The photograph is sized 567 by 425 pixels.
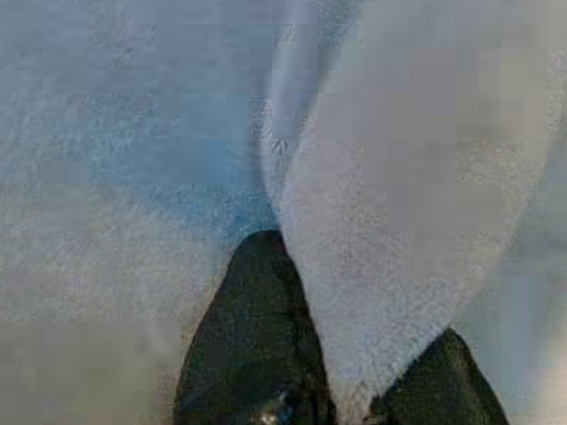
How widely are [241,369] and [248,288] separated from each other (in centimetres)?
1.1

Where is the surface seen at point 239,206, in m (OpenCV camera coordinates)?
(-0.007, -0.001, 0.092)

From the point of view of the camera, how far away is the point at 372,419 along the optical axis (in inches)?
2.55

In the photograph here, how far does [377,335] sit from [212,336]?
0.064ft

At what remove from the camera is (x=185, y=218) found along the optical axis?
91 millimetres

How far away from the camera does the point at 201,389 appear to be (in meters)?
0.064

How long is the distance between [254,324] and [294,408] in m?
0.013

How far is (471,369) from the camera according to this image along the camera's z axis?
6.4 cm

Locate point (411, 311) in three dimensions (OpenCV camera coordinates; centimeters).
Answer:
(1.4, 1.1, 6.6)

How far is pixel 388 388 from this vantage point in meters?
0.069

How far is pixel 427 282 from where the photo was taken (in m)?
0.068

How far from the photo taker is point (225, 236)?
0.297ft

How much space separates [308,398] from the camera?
0.207 ft

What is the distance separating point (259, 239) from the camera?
0.066m

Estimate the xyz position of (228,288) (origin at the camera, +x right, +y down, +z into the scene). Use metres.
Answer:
(-0.007, 0.009, 0.072)
